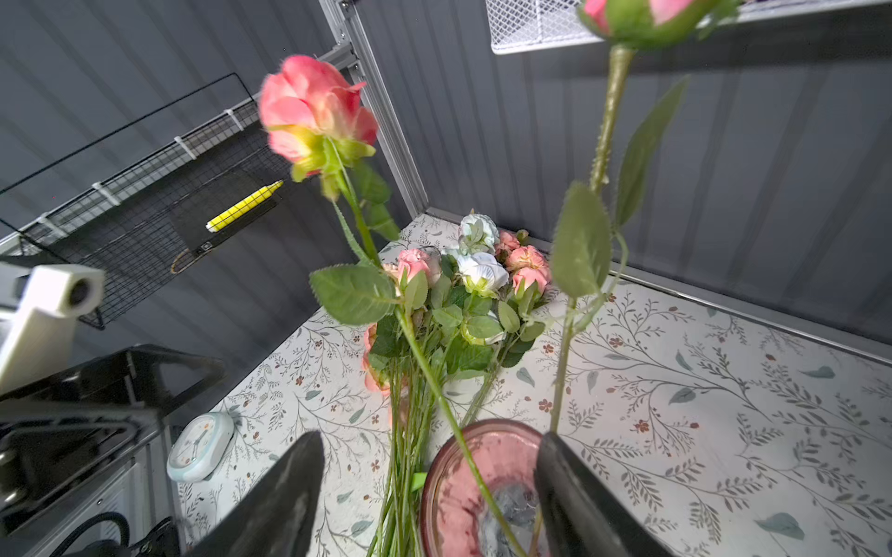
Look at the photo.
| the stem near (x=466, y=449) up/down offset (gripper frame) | down 102 millimetres |
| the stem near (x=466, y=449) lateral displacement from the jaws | right 26 millimetres |
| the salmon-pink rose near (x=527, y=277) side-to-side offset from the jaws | right 158 millimetres |
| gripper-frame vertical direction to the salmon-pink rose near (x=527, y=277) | down |
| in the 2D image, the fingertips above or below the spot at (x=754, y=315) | below |
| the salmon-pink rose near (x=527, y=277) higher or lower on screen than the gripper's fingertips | higher |
